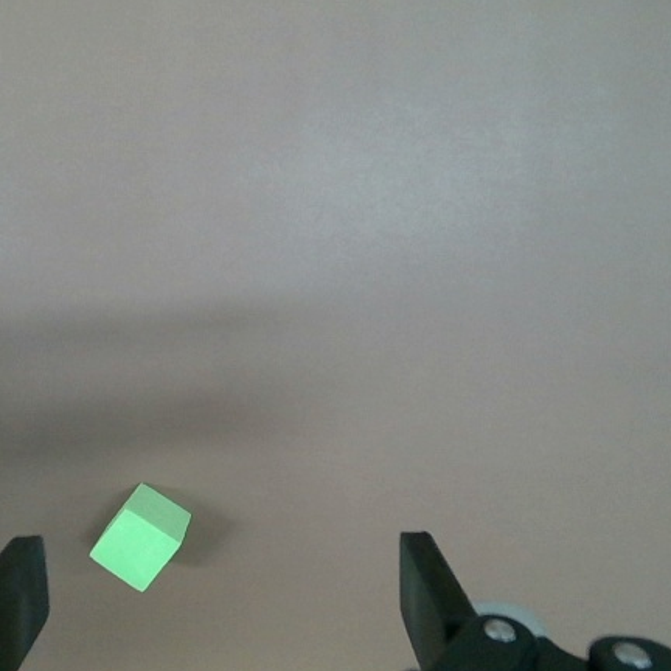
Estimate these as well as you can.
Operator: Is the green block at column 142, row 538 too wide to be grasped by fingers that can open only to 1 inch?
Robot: Yes.
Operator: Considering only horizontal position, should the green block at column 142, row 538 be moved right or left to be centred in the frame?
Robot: right
